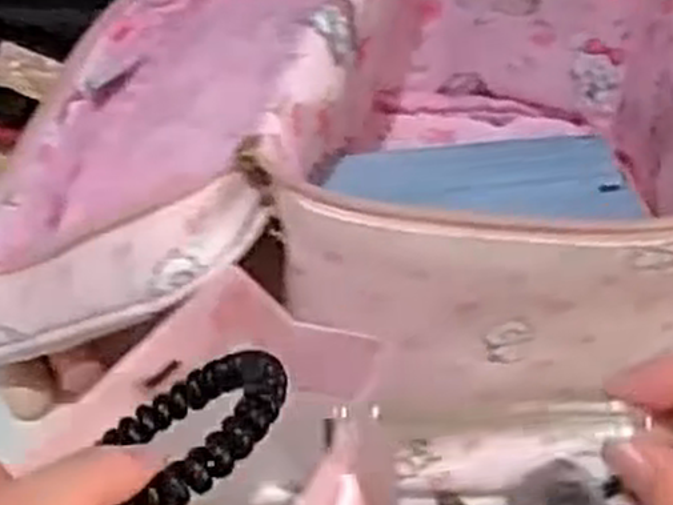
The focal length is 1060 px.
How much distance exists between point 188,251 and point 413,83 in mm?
259

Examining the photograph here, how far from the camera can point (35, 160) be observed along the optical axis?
1.576ft

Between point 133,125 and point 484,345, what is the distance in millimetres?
174

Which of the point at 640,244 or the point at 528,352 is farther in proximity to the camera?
the point at 528,352

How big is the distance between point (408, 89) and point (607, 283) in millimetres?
267

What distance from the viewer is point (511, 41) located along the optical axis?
52.0 centimetres

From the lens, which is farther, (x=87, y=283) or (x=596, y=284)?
(x=87, y=283)

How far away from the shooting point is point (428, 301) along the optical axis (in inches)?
12.56

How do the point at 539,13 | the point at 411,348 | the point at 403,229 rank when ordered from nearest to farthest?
the point at 403,229 < the point at 411,348 < the point at 539,13

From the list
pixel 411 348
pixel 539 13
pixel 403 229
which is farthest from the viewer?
pixel 539 13

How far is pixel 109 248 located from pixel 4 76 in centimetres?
22.8

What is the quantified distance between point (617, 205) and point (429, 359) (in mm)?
105

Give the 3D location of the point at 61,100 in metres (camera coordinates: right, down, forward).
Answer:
(-0.129, -0.072, 0.505)

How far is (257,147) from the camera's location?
0.325 m

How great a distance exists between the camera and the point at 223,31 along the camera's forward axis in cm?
45.6

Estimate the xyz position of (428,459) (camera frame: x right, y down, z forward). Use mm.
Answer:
(34, 76, 388)

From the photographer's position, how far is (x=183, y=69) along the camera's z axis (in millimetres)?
440

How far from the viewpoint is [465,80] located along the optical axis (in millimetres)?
546

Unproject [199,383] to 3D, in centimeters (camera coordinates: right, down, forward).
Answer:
(-3.3, 3.1, 25.5)

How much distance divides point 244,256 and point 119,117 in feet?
0.400

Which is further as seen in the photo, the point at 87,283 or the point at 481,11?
the point at 481,11

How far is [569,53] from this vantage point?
507 mm

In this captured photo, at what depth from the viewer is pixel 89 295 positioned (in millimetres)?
351
